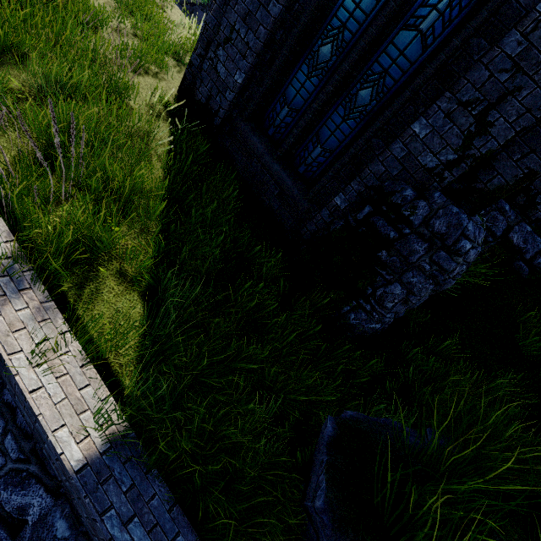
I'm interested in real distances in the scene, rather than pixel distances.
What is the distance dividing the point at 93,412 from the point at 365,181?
4.57 metres

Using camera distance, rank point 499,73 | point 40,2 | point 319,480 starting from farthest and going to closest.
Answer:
1. point 40,2
2. point 499,73
3. point 319,480

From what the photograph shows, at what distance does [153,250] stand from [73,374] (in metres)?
1.63

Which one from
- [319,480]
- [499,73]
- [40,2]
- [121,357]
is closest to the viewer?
[319,480]

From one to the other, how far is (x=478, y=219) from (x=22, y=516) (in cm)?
689

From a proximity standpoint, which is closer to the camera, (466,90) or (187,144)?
(466,90)

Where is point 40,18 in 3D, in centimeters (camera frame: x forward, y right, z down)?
(449, -381, -419)

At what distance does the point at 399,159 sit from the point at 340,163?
0.95 m

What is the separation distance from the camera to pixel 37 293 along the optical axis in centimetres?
266

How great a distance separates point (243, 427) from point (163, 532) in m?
1.02

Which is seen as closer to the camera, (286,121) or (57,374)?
(57,374)

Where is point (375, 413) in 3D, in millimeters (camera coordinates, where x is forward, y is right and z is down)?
(3922, 1526, 2077)

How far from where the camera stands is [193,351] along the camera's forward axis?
10.0ft

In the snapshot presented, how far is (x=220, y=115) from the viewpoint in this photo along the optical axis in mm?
5539

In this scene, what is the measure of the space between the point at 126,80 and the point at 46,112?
2.16m

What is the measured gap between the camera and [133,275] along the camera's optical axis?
3.47 metres

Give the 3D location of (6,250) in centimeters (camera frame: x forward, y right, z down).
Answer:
(270, -263, -20)

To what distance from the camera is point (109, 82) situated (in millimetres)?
4613

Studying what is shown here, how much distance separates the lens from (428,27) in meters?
3.65

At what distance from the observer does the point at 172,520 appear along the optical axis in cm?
235

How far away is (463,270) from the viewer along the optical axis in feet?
13.5

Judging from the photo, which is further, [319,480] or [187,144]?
[187,144]

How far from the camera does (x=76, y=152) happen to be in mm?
3434
